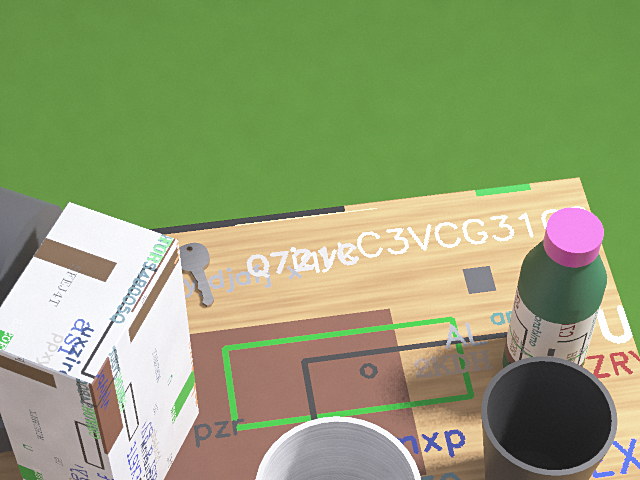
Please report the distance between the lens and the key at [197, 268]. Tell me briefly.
Looks like 91.4 cm.

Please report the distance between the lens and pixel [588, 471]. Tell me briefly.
Looks like 75.1 cm.

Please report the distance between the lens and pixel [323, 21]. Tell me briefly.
Looks like 217.4 cm.

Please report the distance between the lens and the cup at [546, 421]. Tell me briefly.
Looks like 81.8 cm.

